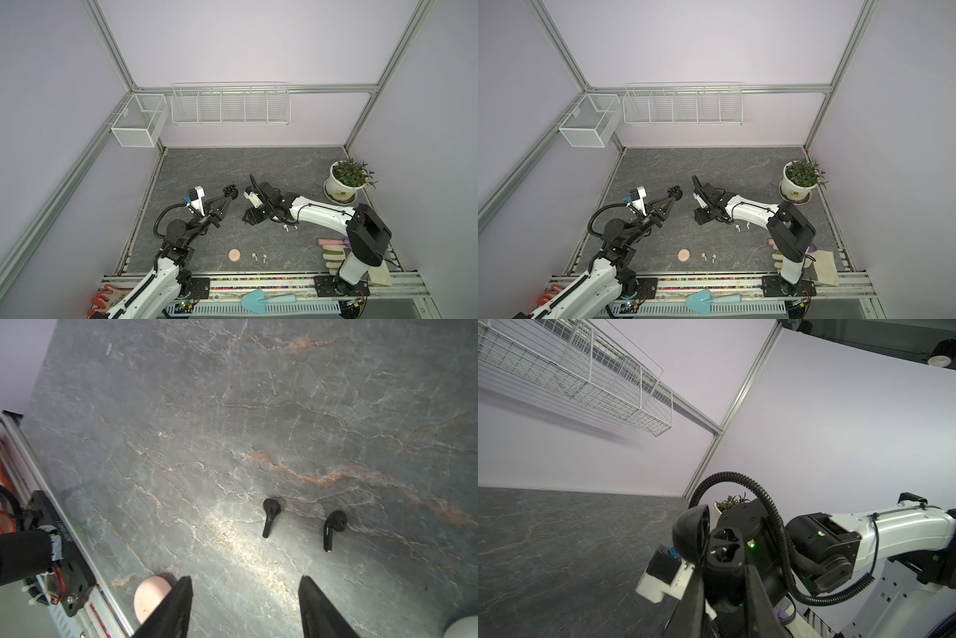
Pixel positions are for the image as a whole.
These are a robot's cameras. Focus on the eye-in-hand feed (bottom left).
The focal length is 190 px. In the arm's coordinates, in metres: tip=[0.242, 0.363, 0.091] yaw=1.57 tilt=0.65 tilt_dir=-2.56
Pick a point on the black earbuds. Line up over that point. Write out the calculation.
Black earbuds: pixel (271, 513)
Where the gripper would land: (277, 546)
Error right in the picture ≈ -0.003 m
Error up in the picture ≈ 0.028 m
Picture right, in the arm's axes = (cos(yaw), sin(yaw)) = (cos(1.57), sin(1.57)) = (0.001, 1.000)
Picture up, in the arm's axes = (-sin(yaw), cos(yaw)) = (-1.000, 0.001)
Move = error right × picture right + error up × picture up = -0.003 × (0.001, 1.000) + 0.028 × (-1.000, 0.001) = (-0.028, -0.003) m
Goal = tip + move = (0.242, 0.363) + (-0.028, -0.003) = (0.214, 0.360) m
Distance to move = √((-0.028)² + (-0.003)²) = 0.028 m
Lined up before moving (within 0.02 m)? 0.028 ≥ 0.02, so no
